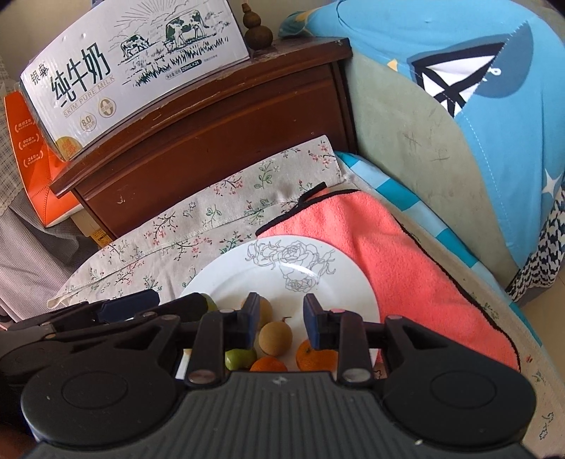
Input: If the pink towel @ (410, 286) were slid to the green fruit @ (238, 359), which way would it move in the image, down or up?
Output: down
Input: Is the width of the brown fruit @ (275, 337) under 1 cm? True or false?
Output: false
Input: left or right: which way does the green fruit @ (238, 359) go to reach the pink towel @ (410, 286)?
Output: right
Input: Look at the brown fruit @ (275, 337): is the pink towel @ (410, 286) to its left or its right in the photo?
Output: right
